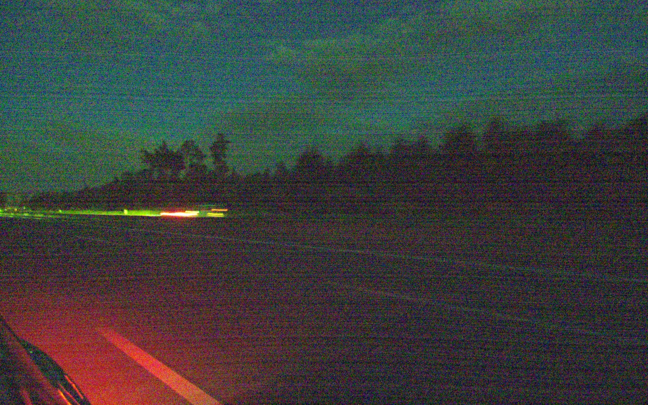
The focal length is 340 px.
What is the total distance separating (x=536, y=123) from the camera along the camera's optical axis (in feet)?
158

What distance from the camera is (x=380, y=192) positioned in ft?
187

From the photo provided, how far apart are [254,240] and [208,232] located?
16.1 feet

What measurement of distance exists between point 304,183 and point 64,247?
66.4m

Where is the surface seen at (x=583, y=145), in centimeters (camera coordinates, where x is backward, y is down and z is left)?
(-4283, -692, -3361)

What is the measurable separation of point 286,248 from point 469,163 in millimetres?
48029

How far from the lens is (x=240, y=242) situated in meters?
13.4

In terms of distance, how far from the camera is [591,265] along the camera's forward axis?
7.39m

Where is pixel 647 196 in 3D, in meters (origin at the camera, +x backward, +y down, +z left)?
(-35.90, -0.45, -35.03)

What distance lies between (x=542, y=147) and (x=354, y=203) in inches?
1090

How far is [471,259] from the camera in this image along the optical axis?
8551mm

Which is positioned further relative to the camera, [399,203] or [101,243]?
[399,203]

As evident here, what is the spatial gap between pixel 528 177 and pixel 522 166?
211 centimetres

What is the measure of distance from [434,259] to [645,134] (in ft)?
153

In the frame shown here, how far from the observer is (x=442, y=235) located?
9869 mm

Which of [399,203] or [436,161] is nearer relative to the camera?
[399,203]

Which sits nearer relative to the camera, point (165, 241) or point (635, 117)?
point (165, 241)

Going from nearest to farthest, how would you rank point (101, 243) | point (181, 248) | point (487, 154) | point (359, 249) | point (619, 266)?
point (619, 266), point (359, 249), point (181, 248), point (101, 243), point (487, 154)

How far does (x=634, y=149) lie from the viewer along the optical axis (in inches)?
1432

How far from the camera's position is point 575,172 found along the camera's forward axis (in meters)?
42.2

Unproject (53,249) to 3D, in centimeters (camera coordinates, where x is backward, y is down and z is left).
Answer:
(-1221, 171, 963)

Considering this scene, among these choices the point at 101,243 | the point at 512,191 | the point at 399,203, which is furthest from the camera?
the point at 512,191

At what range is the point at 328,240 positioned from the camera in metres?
12.6
